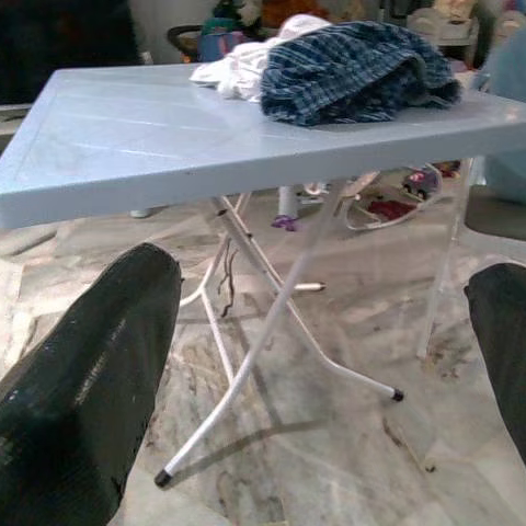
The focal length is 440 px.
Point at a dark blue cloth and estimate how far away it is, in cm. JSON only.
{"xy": [354, 71], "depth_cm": 59.8}
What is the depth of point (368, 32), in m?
0.616
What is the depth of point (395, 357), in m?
1.255
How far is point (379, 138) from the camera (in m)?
0.577
